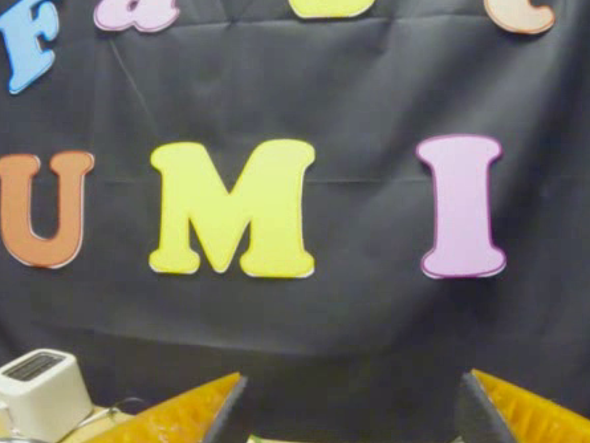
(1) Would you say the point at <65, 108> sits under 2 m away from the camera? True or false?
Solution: true
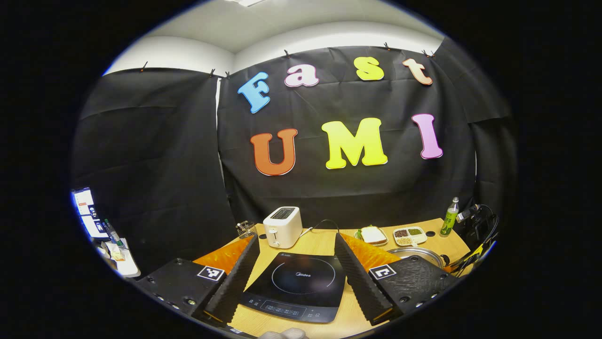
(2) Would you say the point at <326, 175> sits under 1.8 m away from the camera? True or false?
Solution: true
